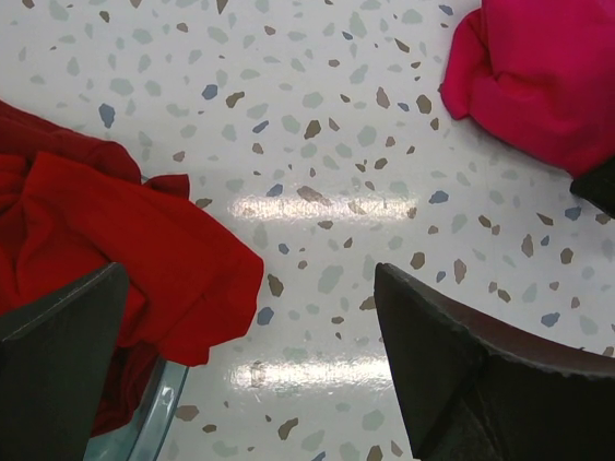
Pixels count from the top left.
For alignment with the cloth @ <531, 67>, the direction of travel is right.
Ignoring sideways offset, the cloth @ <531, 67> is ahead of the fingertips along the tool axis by 23.1 cm.
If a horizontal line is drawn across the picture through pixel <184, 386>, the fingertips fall above it.
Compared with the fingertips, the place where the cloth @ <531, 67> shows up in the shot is higher.
